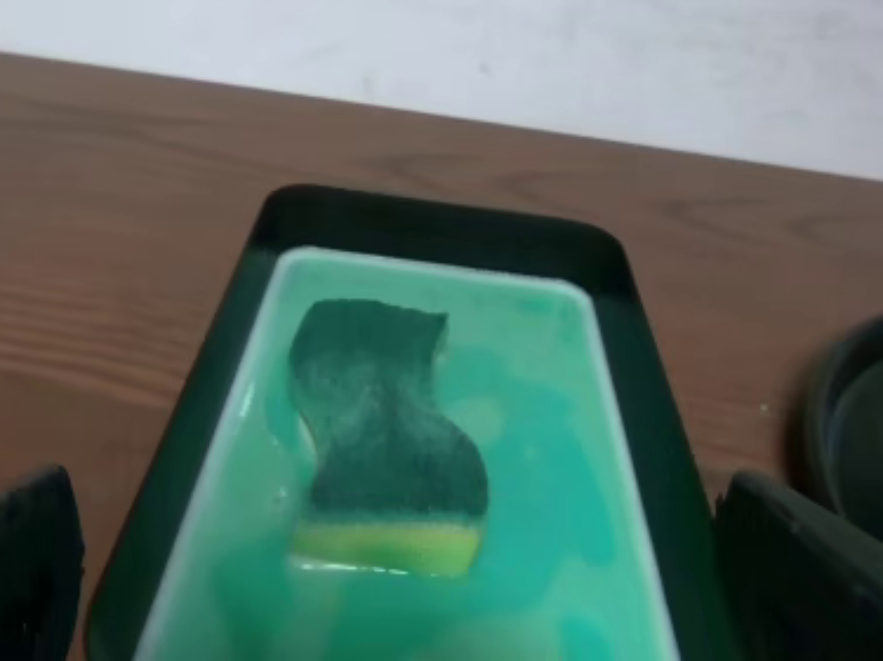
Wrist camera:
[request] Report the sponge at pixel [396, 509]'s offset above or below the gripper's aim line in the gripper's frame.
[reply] down: 4.7 in
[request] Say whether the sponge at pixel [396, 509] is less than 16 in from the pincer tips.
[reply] yes
